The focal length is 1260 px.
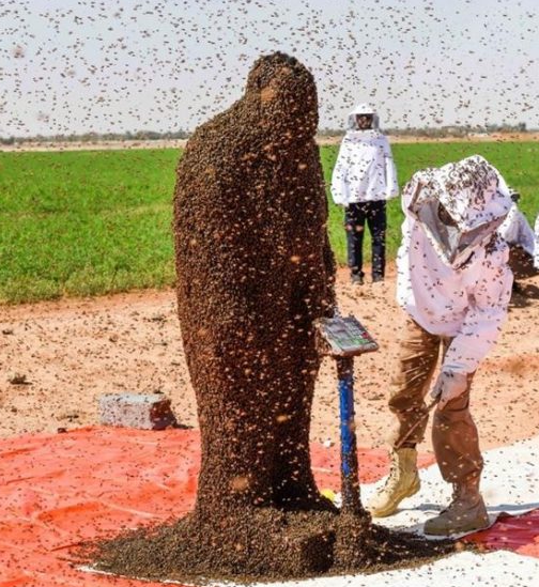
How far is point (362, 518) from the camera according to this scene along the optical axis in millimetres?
5913

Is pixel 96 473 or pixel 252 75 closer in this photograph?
pixel 252 75

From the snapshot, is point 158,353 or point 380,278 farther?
point 380,278

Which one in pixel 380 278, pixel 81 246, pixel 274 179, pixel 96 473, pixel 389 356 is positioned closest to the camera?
pixel 274 179

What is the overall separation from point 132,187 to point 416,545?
3189cm

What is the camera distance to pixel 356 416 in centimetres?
963

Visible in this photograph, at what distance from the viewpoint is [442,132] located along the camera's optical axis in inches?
362

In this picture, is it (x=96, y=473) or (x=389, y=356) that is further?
(x=389, y=356)

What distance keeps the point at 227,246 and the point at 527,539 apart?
7.03 feet

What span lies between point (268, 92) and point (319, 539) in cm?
208

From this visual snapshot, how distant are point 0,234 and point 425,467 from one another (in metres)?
16.2

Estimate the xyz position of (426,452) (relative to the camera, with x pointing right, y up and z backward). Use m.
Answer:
(1.04, -1.06, -8.36)

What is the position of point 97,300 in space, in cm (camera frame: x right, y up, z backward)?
(-199, -9, -1458)

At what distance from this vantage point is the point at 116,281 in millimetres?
15497

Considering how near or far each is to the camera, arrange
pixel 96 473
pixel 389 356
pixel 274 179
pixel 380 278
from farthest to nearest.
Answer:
pixel 380 278, pixel 389 356, pixel 96 473, pixel 274 179

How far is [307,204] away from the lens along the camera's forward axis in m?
5.83

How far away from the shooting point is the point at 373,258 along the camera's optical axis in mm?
14543

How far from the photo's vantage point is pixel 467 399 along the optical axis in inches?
253

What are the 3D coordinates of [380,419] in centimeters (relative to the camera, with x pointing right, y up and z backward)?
(85, -97, -962)

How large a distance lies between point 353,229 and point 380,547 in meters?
8.44

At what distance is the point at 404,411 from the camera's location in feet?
22.5

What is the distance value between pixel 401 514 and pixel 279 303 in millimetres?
1791

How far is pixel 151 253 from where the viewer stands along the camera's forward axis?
1908 cm
